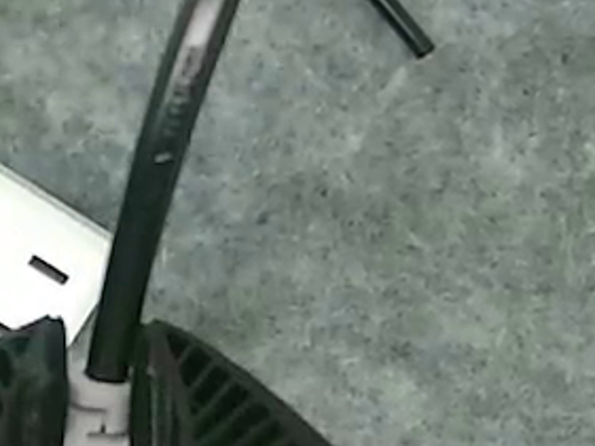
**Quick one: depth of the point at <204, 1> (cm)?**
I'd estimate 10.8 cm.

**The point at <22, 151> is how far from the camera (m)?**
0.165 m from the camera.

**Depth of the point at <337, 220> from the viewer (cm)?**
Its depth is about 17.5 cm.

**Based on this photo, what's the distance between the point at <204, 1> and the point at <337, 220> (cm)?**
Roughly 7.4 cm.

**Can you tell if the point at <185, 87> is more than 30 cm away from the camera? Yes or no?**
No

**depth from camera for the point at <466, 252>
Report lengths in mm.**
Approximately 180 mm.

